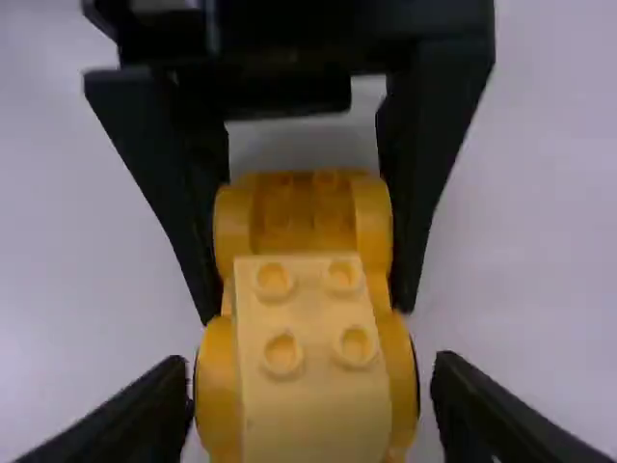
Up/down (gripper camera) from the gripper's centerline to the pale block @ (313, 338) ... Up
